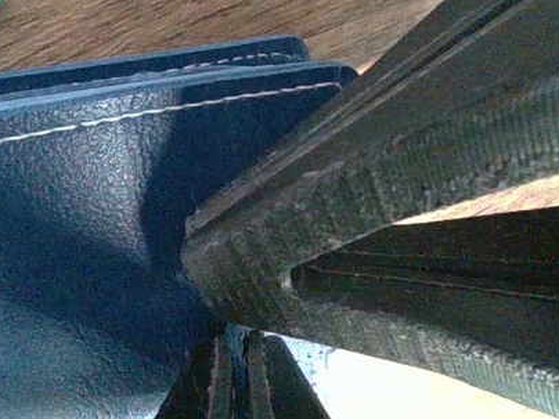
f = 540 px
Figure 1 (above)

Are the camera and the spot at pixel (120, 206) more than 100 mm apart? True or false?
false
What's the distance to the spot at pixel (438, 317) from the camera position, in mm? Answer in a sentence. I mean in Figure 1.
It's 69 mm away.
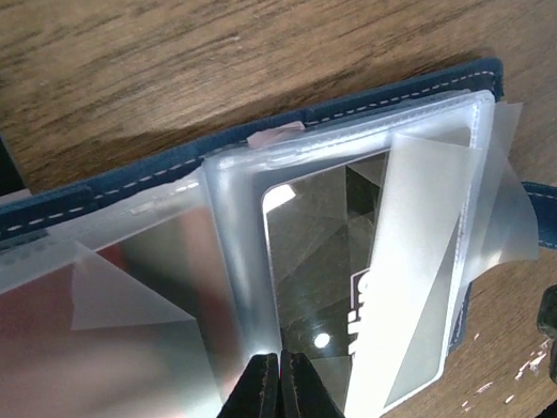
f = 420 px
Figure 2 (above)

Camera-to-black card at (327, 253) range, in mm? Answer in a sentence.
It's 89 mm away.
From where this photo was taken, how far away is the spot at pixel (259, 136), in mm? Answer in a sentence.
It's roughly 82 mm from the lens.
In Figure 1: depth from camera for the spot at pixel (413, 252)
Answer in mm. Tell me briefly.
80 mm.
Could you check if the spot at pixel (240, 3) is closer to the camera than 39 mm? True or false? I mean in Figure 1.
false
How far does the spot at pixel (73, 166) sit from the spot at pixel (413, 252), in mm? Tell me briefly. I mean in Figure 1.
48 mm
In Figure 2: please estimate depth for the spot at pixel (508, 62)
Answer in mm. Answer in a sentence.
It's about 111 mm away.
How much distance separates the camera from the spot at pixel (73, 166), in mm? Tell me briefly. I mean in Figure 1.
Around 62 mm.
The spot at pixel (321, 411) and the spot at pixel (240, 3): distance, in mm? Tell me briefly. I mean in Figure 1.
Approximately 58 mm.
